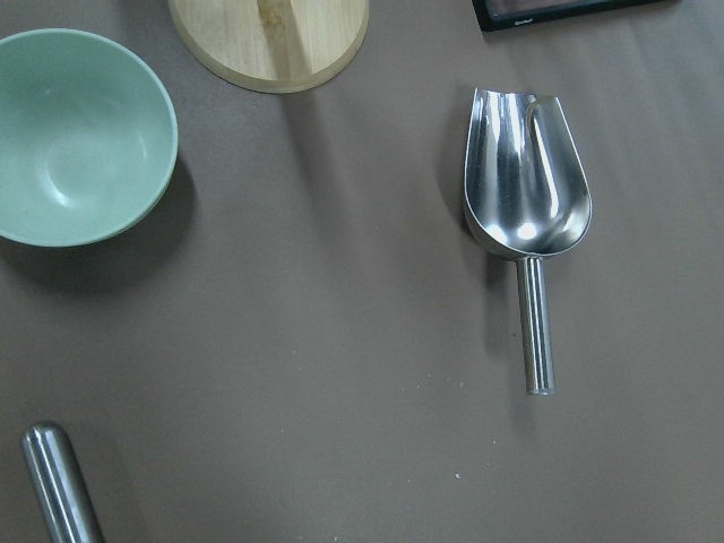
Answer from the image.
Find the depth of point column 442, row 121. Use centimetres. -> Around 41.4 cm
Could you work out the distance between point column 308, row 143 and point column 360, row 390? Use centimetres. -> Around 18.8 cm
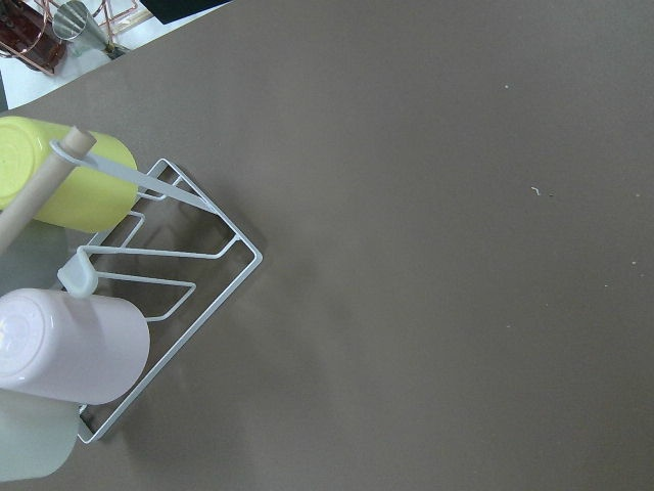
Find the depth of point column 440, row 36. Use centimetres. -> Around 39.2 cm
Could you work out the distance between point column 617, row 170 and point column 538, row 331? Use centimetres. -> Around 13.3 cm
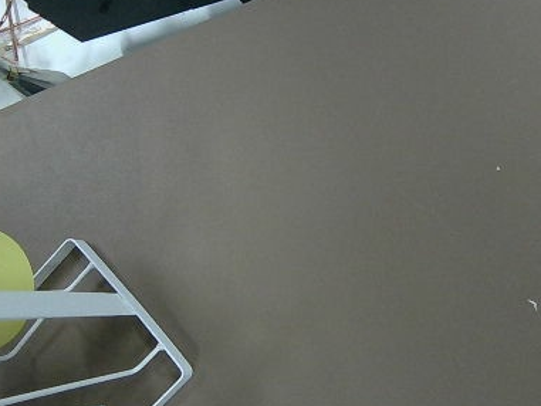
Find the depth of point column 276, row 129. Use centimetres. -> Around 45.8 cm
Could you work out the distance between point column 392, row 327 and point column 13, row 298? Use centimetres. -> Around 22.0 cm
